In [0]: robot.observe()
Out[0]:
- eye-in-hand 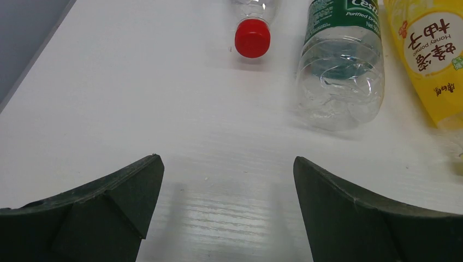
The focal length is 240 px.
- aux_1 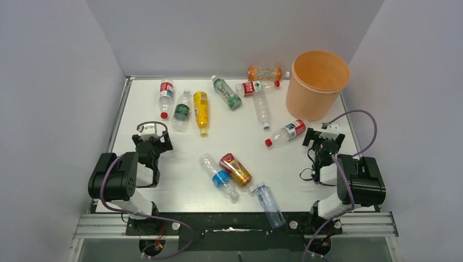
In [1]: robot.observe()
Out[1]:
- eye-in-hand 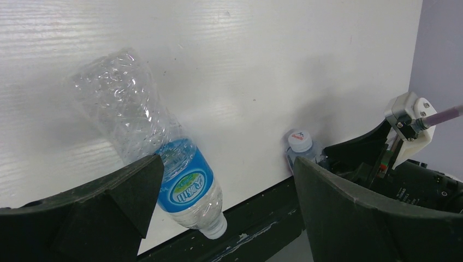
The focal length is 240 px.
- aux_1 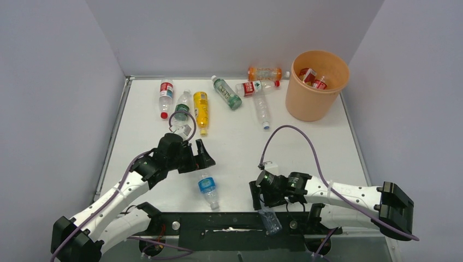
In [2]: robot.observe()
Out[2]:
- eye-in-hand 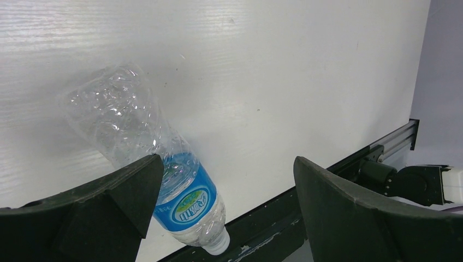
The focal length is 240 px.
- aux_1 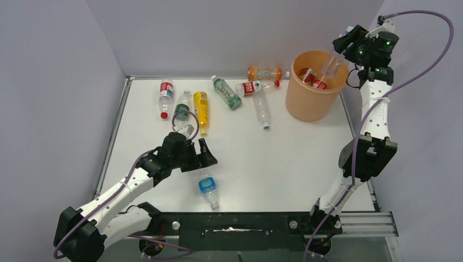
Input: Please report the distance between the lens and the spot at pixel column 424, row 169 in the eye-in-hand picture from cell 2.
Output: about 416 millimeters
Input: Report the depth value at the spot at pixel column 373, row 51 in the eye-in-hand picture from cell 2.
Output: about 442 millimeters
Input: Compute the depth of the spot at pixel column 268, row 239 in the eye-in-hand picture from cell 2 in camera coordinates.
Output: about 380 millimeters
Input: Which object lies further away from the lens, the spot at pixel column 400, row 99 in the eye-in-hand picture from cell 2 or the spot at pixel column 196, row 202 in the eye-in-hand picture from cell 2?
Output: the spot at pixel column 400, row 99 in the eye-in-hand picture from cell 2
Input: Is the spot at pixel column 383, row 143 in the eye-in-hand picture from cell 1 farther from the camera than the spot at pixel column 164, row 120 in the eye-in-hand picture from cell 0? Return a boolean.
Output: true
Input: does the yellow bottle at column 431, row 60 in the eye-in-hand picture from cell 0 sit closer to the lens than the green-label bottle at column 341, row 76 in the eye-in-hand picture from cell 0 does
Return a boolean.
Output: false
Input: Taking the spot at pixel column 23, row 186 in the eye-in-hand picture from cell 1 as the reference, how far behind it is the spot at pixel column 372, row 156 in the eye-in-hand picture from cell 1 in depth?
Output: about 160 millimeters
